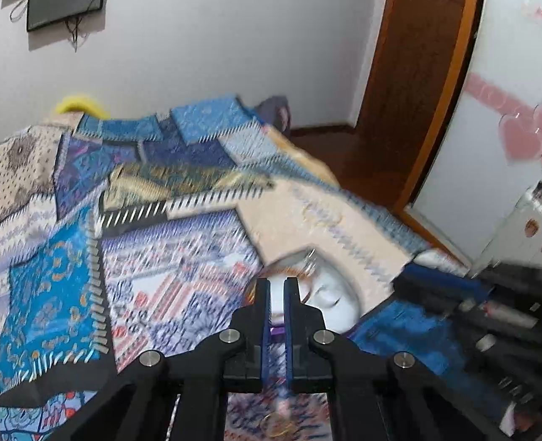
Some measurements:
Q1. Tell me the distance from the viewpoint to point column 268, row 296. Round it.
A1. 11 cm or so.

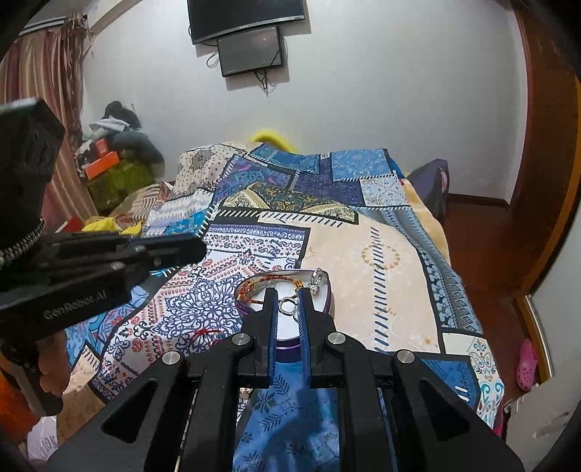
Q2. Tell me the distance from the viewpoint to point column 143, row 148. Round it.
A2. 141 cm or so.

